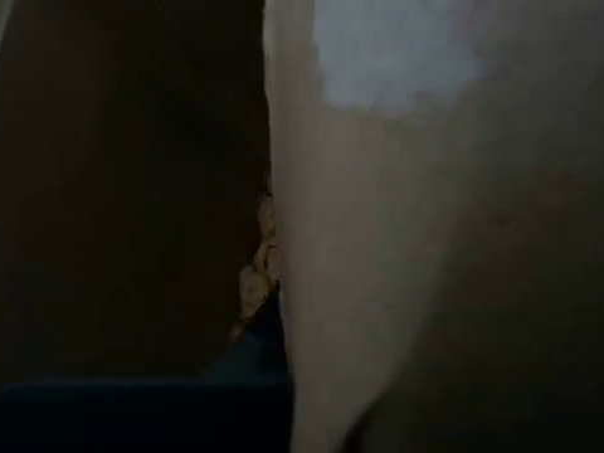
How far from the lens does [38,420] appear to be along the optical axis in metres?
0.033

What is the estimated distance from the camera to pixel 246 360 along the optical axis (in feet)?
0.206

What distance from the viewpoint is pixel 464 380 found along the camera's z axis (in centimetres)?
4.9

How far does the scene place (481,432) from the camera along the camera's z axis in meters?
0.038

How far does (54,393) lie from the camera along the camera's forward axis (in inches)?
1.29

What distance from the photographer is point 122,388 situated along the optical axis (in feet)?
0.111

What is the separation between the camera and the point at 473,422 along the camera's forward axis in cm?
3.7

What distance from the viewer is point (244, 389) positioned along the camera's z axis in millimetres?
36
